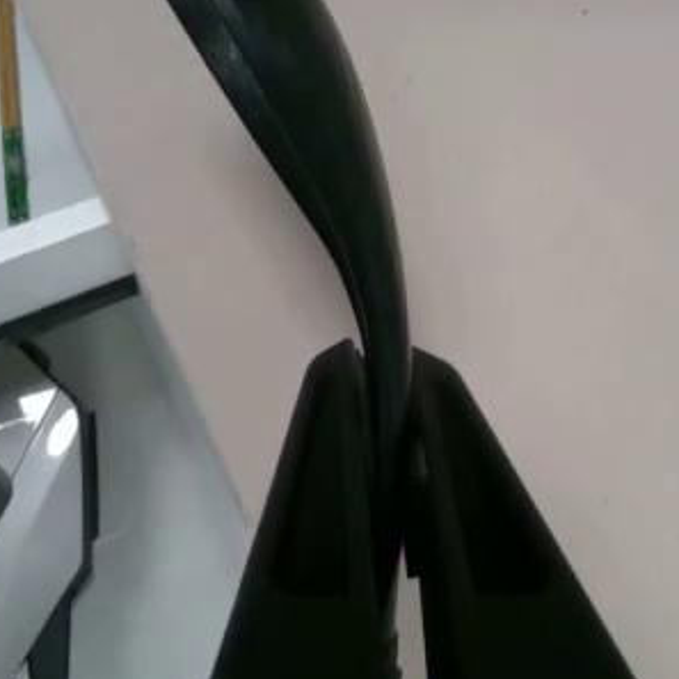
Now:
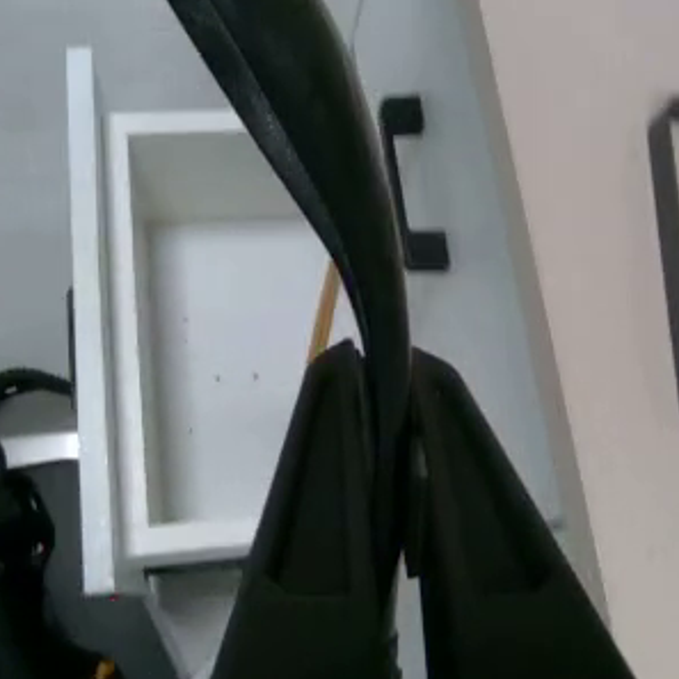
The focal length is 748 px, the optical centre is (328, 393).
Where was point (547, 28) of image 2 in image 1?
out of view
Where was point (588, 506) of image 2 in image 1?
out of view
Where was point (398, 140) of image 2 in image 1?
out of view
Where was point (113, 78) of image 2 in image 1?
out of view
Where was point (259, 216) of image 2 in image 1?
out of view
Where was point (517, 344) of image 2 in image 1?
out of view
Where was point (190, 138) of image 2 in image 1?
out of view
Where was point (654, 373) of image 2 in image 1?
out of view
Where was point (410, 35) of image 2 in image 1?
out of view
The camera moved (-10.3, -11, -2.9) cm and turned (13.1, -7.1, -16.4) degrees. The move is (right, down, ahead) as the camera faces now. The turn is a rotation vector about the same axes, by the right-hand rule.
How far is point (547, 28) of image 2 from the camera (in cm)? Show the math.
Match in image 1: out of view, so can't triangulate
Depth ~ 26.6 cm
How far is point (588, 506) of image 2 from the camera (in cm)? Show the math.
Match in image 1: out of view, so can't triangulate
Depth ~ 22.2 cm
